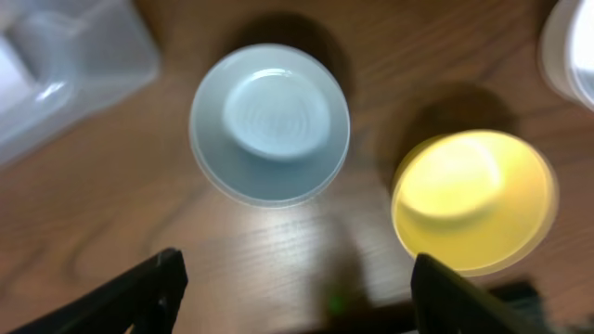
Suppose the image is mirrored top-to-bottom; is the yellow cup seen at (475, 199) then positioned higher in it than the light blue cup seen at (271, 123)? Yes.
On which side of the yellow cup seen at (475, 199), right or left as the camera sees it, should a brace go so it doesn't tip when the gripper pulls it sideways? Left.
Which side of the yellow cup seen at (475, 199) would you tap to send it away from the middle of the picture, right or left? Left.
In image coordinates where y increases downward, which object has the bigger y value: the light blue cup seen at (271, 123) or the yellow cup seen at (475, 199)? The yellow cup.
